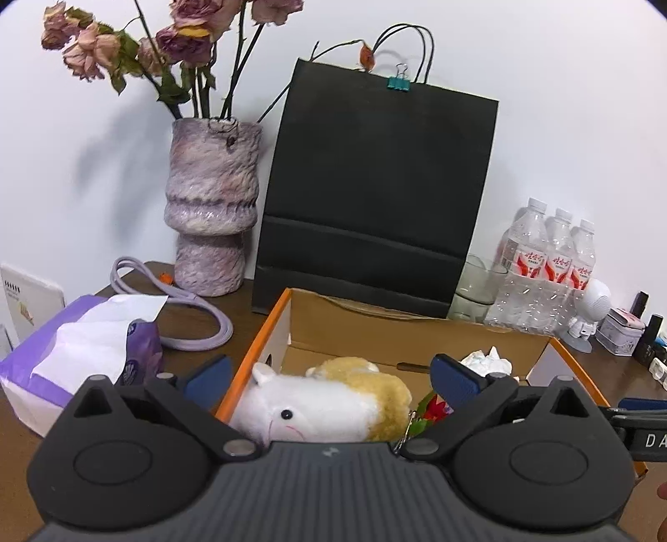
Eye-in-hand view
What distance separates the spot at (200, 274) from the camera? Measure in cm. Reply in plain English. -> The spot at (200, 274) sits 40.0 cm from the camera.
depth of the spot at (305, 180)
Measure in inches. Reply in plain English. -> The spot at (305, 180) appears at a camera distance of 13.8 in.
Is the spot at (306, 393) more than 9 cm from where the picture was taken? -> yes
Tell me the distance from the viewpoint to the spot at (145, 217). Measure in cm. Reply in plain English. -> From the viewpoint of this photo, the spot at (145, 217) is 49.1 cm away.
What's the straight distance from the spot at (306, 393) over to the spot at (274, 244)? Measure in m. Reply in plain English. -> In the real scene, the spot at (306, 393) and the spot at (274, 244) are separated by 0.236 m, point to point.
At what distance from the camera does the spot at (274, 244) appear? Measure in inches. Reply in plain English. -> The spot at (274, 244) sits 14.8 in from the camera.
